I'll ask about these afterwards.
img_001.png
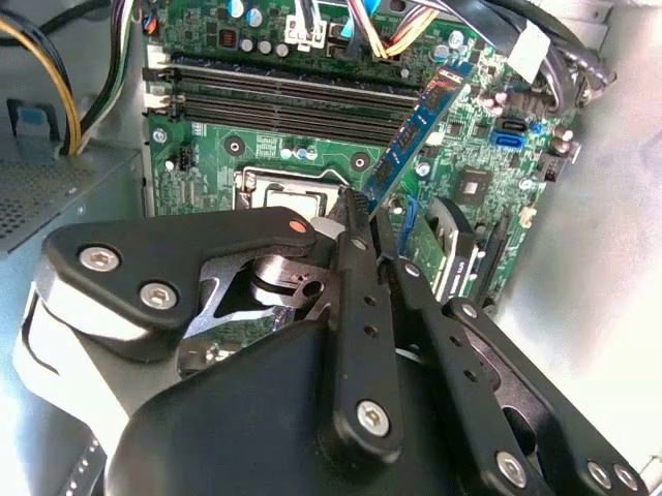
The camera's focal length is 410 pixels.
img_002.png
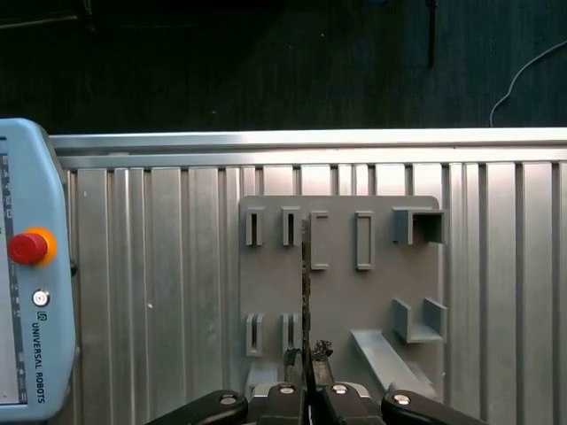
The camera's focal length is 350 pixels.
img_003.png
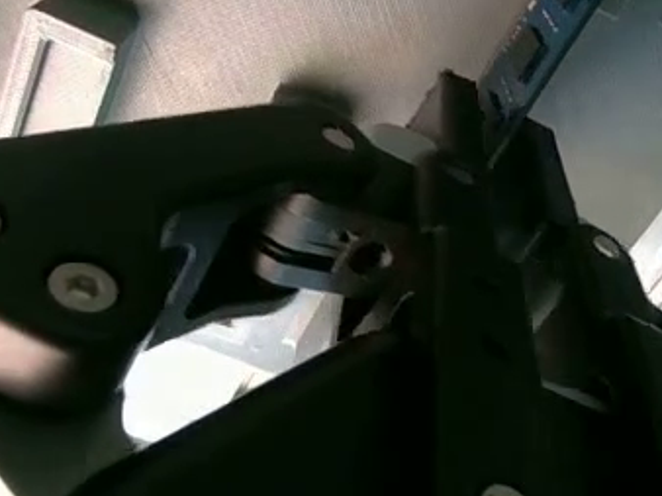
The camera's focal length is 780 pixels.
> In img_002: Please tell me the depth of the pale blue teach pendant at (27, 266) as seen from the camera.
about 33.0 cm
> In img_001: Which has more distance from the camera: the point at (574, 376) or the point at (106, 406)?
the point at (574, 376)
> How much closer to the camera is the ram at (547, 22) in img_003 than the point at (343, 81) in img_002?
105.0 cm
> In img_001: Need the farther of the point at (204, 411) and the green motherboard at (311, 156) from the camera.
the green motherboard at (311, 156)
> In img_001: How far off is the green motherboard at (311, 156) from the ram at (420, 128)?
about 10.2 cm
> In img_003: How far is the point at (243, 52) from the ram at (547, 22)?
about 6.2 cm
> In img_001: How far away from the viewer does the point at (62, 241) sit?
about 7.3 cm
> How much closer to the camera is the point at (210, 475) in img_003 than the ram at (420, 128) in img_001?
8.5 cm
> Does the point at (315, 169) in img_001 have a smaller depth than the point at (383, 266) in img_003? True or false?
false
